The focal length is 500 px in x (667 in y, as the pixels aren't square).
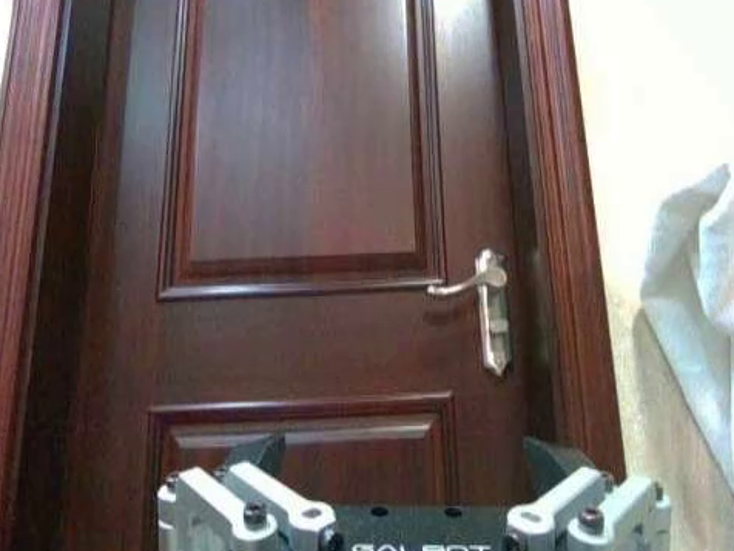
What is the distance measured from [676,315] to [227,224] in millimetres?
659

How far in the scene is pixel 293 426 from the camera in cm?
73.0

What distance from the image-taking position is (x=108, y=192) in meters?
0.810

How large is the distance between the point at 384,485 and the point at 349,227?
0.982 ft

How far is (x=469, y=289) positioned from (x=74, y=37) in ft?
2.209

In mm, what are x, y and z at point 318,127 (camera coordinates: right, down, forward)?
(-79, -185, 835)

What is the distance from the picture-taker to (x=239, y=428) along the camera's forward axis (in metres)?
0.733

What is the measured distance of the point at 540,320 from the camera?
68.9cm

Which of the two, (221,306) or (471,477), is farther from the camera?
(221,306)

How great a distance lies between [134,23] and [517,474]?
2.763ft

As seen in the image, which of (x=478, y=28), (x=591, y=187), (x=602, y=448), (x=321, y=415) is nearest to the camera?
(x=602, y=448)

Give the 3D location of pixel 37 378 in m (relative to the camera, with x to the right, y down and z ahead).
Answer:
(-0.432, 0.102, 0.663)

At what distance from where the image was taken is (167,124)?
83.9 centimetres

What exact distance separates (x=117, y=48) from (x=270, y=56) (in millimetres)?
263

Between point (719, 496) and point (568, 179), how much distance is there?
0.355 meters

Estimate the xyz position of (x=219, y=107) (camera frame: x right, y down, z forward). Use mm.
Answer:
(-245, -211, 846)

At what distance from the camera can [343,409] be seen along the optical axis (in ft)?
2.410

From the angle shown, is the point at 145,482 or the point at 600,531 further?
the point at 145,482

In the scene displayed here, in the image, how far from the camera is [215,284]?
779mm

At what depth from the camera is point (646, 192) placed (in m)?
0.692

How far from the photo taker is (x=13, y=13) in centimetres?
74.8

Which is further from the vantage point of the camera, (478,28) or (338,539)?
(478,28)

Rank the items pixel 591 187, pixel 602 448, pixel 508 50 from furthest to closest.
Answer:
1. pixel 508 50
2. pixel 591 187
3. pixel 602 448
